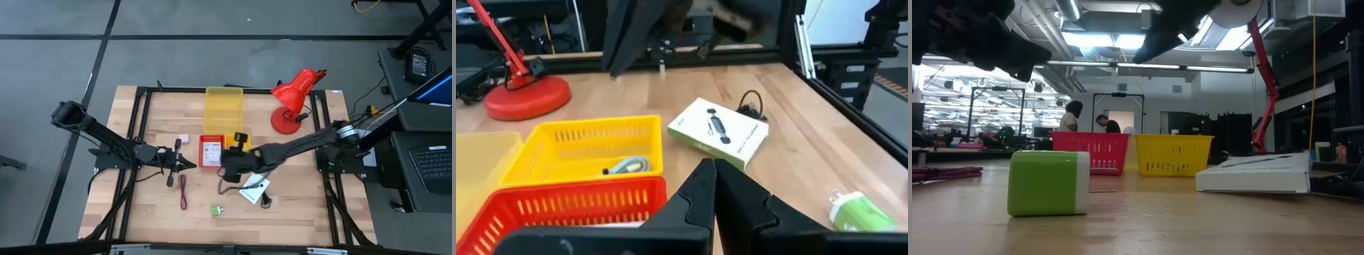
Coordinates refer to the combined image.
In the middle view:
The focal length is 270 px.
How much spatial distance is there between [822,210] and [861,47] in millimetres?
602

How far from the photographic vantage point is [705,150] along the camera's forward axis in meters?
0.36

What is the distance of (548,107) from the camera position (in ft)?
1.58

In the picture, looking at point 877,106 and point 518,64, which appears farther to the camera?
point 877,106

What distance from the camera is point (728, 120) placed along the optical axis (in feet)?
1.28

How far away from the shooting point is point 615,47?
0.19 m

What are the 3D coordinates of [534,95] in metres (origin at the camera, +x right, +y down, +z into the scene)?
(-0.265, -0.058, 0.485)

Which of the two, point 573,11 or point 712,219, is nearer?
point 712,219

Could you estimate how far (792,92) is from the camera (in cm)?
53.5

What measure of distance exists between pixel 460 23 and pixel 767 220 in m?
2.23

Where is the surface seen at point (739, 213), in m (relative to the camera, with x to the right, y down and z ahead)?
(0.014, 0.021, 0.069)

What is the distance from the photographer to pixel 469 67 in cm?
306.4

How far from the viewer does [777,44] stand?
0.69m

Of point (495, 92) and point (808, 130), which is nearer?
point (808, 130)

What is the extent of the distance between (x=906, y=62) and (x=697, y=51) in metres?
3.09

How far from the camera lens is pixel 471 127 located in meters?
0.45

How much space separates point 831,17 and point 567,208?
3375 millimetres
